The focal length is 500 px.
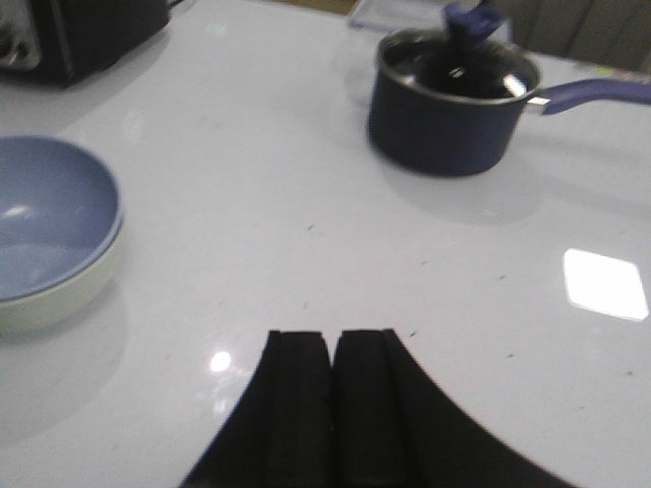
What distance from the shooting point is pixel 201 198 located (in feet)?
1.559

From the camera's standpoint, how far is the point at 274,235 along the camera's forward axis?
447 mm

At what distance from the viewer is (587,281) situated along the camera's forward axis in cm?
44.0

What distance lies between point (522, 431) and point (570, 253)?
0.203 m

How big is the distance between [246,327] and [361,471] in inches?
11.77

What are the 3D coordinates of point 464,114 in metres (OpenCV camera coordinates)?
(0.137, -0.113, 0.483)

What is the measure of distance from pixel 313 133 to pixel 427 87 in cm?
15.3

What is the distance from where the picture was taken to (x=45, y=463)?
0.284m

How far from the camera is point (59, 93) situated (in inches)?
23.22

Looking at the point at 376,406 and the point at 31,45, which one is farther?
the point at 31,45

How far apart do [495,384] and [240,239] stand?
0.234m

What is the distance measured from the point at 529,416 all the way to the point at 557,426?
1.9 cm

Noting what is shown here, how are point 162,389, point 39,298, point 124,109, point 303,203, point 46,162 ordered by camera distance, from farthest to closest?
point 124,109 > point 303,203 > point 46,162 > point 162,389 > point 39,298

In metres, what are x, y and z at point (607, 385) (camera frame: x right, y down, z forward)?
(0.204, 0.110, 0.360)

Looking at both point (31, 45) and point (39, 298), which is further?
point (31, 45)

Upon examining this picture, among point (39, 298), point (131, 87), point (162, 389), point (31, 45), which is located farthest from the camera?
point (131, 87)

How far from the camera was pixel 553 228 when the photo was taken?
495 millimetres

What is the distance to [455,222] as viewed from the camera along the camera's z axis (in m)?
0.487

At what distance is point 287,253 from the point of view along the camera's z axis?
43.1cm

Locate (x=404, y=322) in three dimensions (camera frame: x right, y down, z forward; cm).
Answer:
(6.3, 7.0, 38.6)

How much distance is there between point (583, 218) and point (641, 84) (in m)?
0.152

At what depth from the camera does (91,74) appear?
0.606 m

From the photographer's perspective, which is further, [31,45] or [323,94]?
[323,94]
